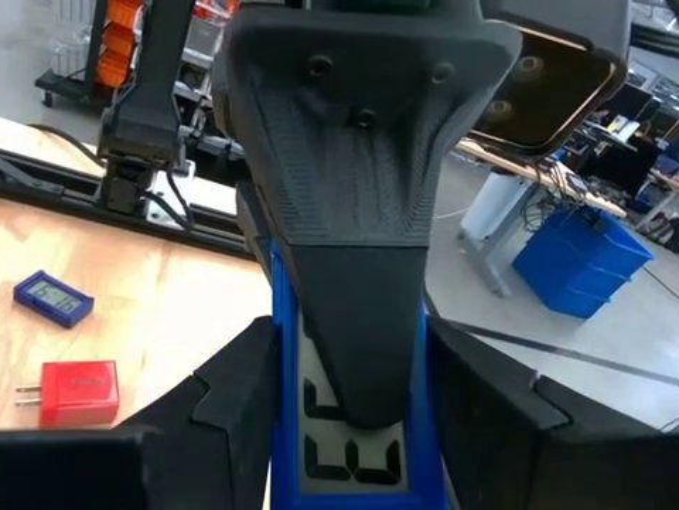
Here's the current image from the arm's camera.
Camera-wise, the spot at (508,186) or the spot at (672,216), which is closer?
It looks like the spot at (508,186) is nearer.
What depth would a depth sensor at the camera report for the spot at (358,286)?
Its depth is about 9.4 cm.
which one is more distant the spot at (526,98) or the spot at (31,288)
the spot at (31,288)
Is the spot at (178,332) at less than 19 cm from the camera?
no
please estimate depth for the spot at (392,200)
Maybe 9.8 cm.
